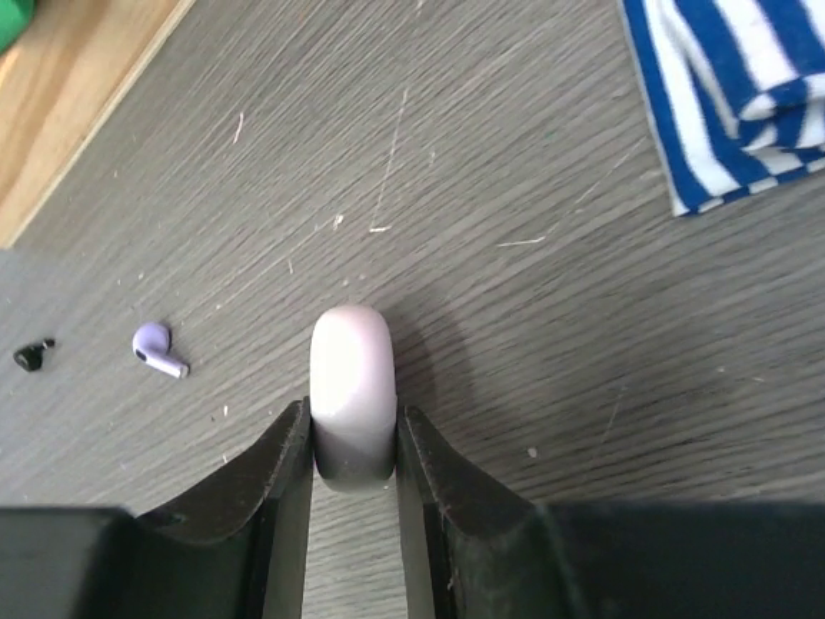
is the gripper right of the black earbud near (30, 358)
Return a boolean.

true

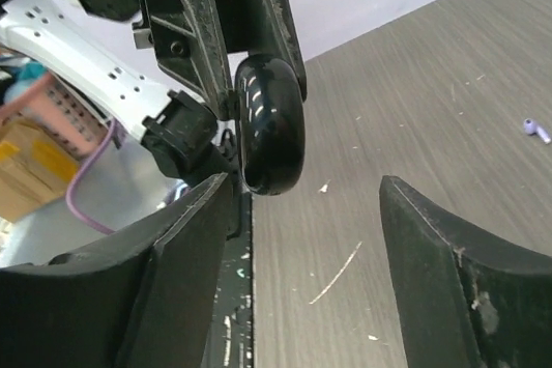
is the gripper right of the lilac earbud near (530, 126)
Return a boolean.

false

